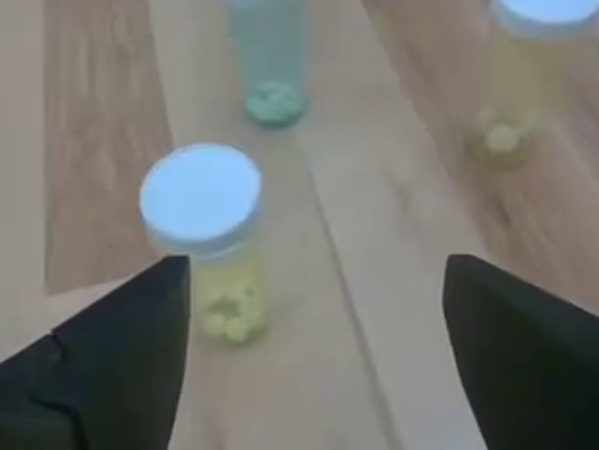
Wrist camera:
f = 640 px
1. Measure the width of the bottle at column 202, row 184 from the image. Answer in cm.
2.0 cm
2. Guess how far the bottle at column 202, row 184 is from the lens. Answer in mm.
138 mm
